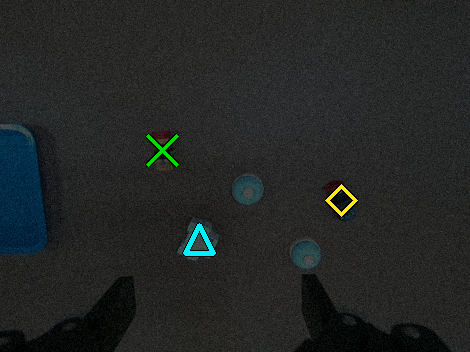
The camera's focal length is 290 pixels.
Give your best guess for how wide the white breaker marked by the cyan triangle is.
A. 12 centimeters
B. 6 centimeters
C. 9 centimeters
B
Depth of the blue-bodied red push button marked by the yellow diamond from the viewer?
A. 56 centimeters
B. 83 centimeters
A
